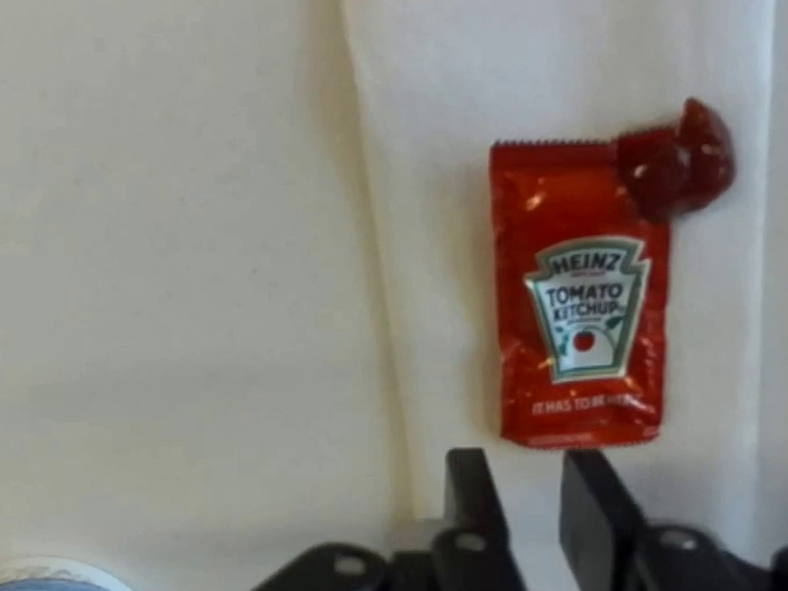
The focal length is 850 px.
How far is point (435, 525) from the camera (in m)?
0.215
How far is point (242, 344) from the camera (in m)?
0.200
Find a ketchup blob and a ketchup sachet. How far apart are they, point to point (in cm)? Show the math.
Ketchup blob: pixel (688, 162), depth ~ 17.0 cm
Ketchup sachet: pixel (582, 296), depth ~ 18.6 cm
Difference across the image ~ 3.0 cm
Depth difference = 18.6 - 17.0 = 1.6 cm
Straight-line distance = sqrt(difference across the image**2 + depth difference**2) = sqrt(3.0**2 + 1.6**2) = 3.4 cm
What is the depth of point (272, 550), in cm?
22.4
